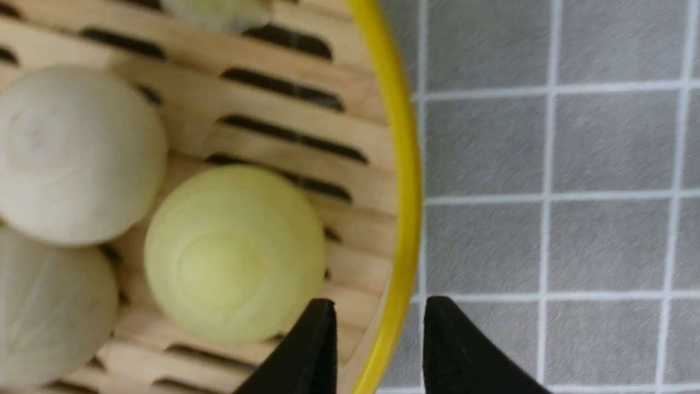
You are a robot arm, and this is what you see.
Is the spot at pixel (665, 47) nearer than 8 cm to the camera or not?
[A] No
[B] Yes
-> [A]
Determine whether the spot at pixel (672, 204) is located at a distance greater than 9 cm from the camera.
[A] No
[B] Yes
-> [B]
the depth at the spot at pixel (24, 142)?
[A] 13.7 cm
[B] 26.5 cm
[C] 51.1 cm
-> [A]
